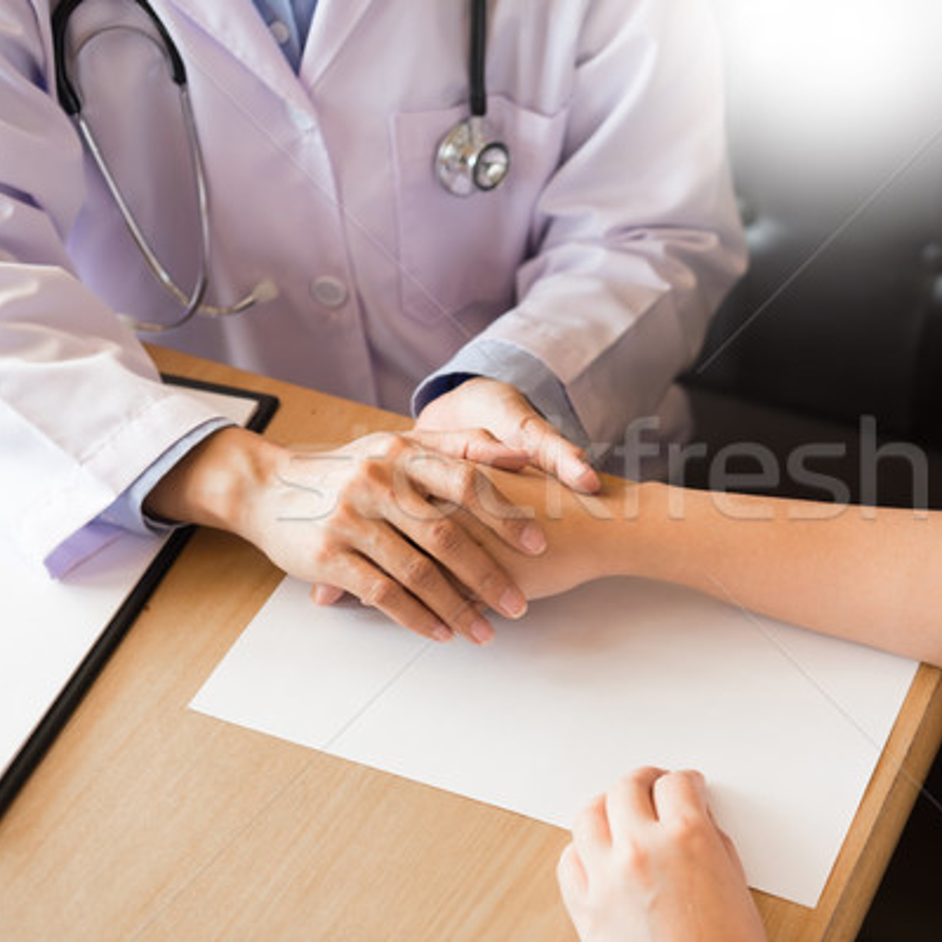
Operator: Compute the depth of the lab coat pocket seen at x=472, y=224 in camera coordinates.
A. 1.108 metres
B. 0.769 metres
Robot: A
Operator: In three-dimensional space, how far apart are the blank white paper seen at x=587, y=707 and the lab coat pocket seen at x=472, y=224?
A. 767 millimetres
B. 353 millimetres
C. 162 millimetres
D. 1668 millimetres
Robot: B
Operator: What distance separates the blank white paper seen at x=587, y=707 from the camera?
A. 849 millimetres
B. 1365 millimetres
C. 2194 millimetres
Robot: A
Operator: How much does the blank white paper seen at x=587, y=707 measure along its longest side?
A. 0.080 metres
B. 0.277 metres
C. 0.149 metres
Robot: B
